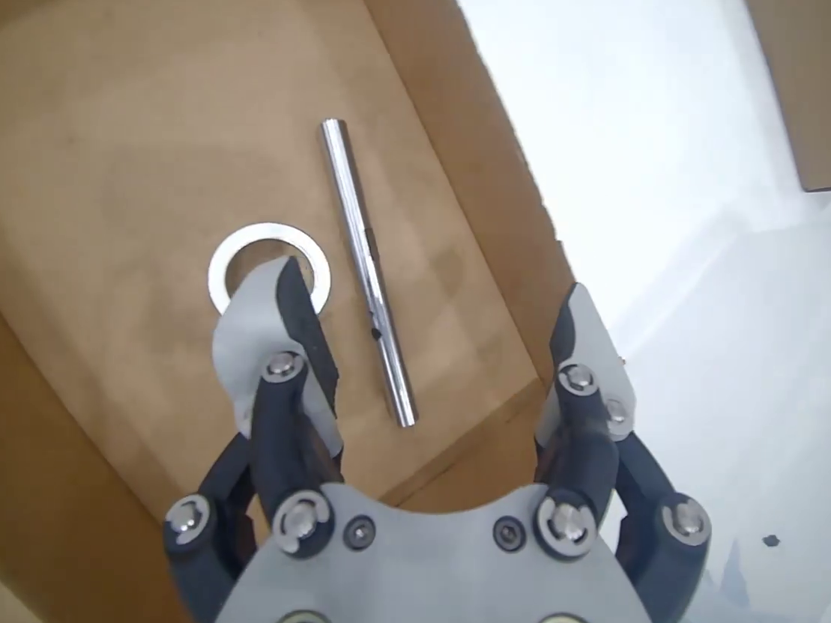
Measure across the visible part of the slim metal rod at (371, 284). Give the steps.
True size ≈ 16.2 cm
Opposite edges: (331, 119), (407, 426)
Apparent size = √((407 − 331)² + (426 − 119)²) = 316 px
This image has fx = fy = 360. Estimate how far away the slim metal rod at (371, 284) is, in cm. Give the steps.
Distance from the camera = focal length × true size / apparent size = 360 × 16.2 / 316 = 18.5 cm
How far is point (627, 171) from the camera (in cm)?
25.4
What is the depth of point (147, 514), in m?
0.156
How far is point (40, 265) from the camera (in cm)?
15.3
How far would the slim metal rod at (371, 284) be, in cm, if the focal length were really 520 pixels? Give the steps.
Distance from the camera = focal length × true size / apparent size = 520 × 16.2 / 316 = 26.7 cm
